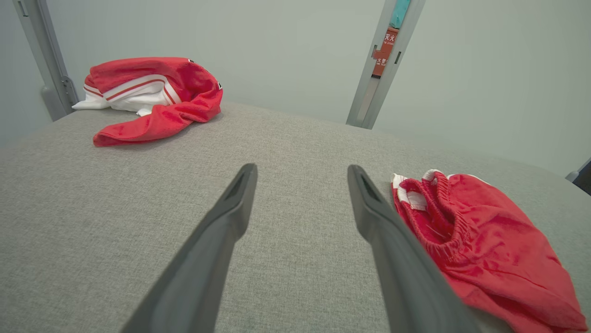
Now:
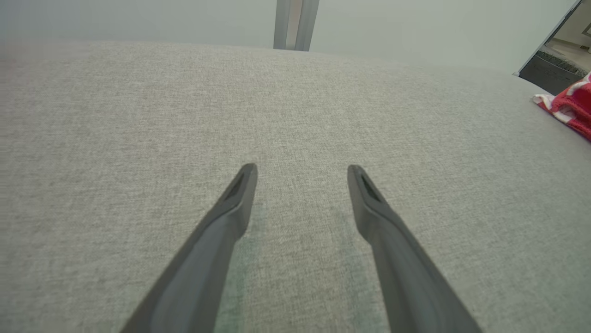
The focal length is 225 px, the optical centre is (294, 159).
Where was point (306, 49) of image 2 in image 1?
[370, 128]
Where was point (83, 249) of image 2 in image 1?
[281, 190]
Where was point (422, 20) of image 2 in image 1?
[470, 116]
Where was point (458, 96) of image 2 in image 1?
[475, 174]
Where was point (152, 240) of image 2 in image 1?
[305, 194]
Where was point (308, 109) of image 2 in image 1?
[371, 162]
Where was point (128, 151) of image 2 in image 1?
[291, 162]
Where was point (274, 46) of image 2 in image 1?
[347, 122]
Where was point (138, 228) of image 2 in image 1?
[300, 189]
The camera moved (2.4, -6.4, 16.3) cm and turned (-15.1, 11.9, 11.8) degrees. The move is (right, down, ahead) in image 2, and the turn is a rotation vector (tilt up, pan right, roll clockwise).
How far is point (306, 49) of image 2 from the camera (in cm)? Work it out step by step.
Match in image 1: (370, 128)
Lens distortion: small
Corrected for the turn = (370, 128) rotated by (15.1, -11.9, -11.8) degrees = (310, 56)
Shift in y = 56 - 49 = 7 px, too small to triangulate
Estimated depth: about 59.2 cm
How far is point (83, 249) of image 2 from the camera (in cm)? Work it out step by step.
Match in image 1: (281, 190)
Lens distortion: too large to triangulate
Estimated depth: about 9.3 cm
